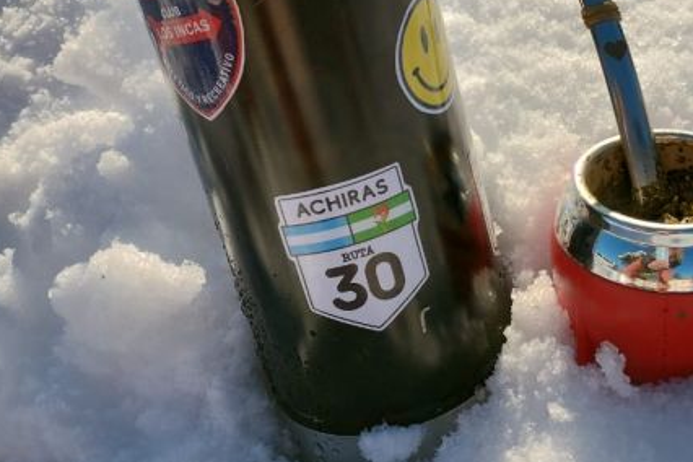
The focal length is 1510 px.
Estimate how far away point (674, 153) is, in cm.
59.6
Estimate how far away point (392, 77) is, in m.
0.54
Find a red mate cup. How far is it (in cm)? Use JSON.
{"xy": [669, 265], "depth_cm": 54.7}
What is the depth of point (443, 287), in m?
0.58
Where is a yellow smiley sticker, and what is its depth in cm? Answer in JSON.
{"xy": [425, 56], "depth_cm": 55.4}
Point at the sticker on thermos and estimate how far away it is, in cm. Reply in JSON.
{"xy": [357, 246], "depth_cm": 55.2}
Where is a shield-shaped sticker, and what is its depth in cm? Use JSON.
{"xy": [196, 41], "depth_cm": 52.8}
